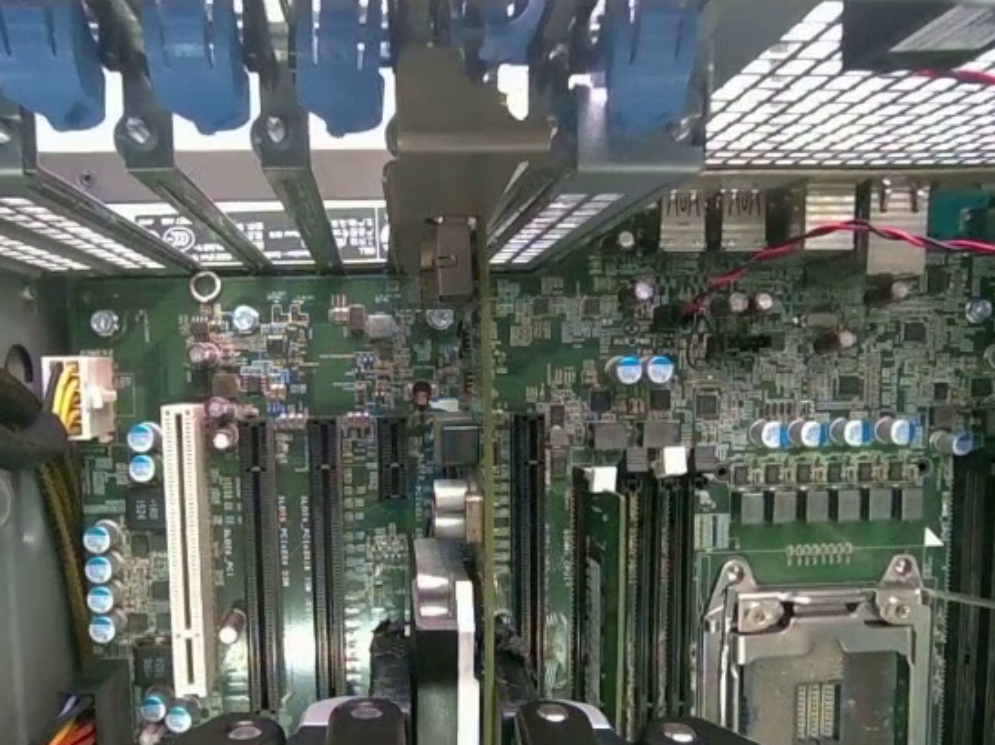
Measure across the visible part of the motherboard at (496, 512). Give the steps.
Physical span ≈ 27.6 cm
Edge pixels: (84, 494), (956, 534)
Apparent span = √((956 - 84)² + (534 - 494)²) = 873 px
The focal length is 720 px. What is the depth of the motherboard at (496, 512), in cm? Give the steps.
Depth = focal length × physical span / apparent span = 720 × 27.6 / 873 = 22.8 cm
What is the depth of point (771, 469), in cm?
22.4
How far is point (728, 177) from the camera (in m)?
0.187
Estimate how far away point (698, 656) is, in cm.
22.6
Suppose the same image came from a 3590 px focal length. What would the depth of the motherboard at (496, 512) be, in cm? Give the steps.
Depth = focal length × physical span / apparent span = 3590 × 27.6 / 873 = 113.5 cm
